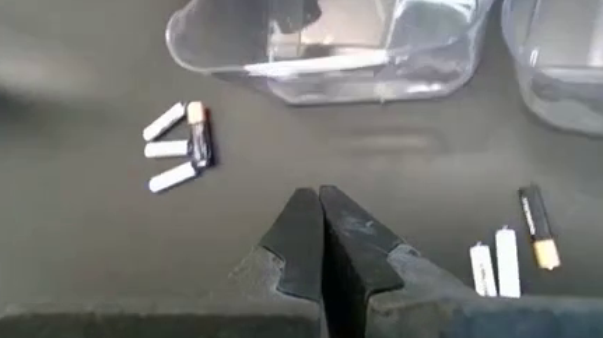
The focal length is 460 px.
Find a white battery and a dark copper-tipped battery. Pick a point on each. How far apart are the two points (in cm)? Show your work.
White battery: pixel (505, 235), depth ≈ 24.9 cm
Dark copper-tipped battery: pixel (546, 252), depth ≈ 24.0 cm
Gap in the image plane ≈ 1.8 cm
Depth gap = 24.9 - 24.0 = 0.9 cm
Straight-line distance = √(gap in the image plane² + depth gap²) = √(1.8² + 0.9²) = 2.0 cm
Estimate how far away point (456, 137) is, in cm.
28.0
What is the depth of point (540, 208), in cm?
24.7
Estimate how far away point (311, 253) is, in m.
0.072
